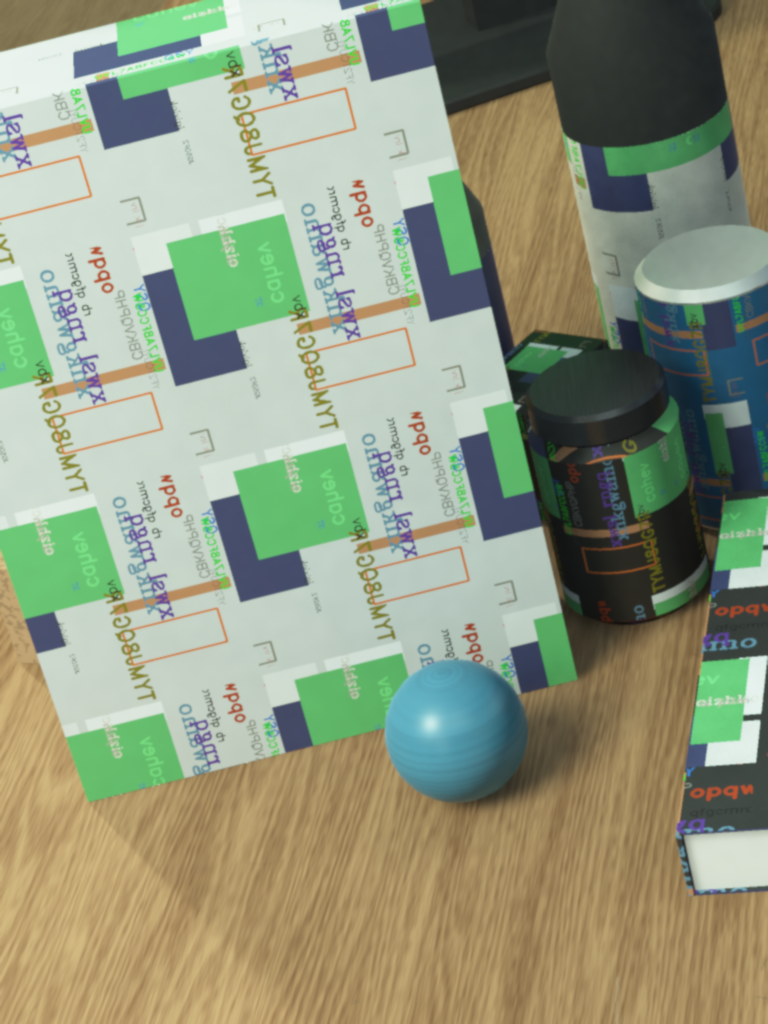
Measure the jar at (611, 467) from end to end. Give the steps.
True span: about 11.6 cm
Edge pixels: (589, 352), (642, 622)
Apparent span = sqrt((642 - 589)^2 + (622 - 352)^2) = 275 px
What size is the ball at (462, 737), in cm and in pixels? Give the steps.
True span: about 5.6 cm
Edge pixels: (405, 680), (506, 781)
Apparent span = sqrt((506 - 405)^2 + (781 - 680)^2) = 143 px
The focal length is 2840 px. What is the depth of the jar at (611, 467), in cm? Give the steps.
Distance from the camera = focal length * true span / apparent span = 2840 * 11.6 / 275 = 119.8 cm
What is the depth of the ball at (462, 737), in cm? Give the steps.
Distance from the camera = focal length * true span / apparent span = 2840 * 5.6 / 143 = 111.2 cm
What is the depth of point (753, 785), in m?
1.045
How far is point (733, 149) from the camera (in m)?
1.284
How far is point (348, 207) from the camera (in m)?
1.065
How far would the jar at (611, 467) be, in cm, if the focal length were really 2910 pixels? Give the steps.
Distance from the camera = focal length * true span / apparent span = 2910 * 11.6 / 275 = 122.7 cm
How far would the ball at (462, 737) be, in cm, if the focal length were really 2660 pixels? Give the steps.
Distance from the camera = focal length * true span / apparent span = 2660 * 5.6 / 143 = 104.2 cm
